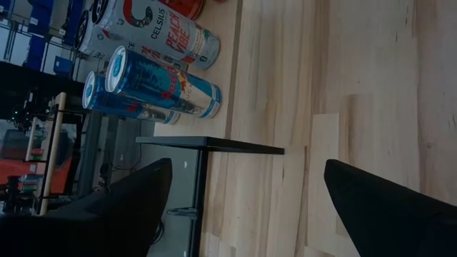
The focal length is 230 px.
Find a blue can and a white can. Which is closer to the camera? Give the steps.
Blue can: at (161, 86), depth: about 25.1 cm
White can: at (97, 43), depth: about 28.9 cm
Comparison: 25.1 < 28.9
Answer: blue can
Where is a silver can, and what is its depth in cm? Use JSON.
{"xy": [145, 21], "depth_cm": 25.2}
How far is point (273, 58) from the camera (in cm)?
45.1
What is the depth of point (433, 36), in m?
0.281
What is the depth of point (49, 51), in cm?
340.8
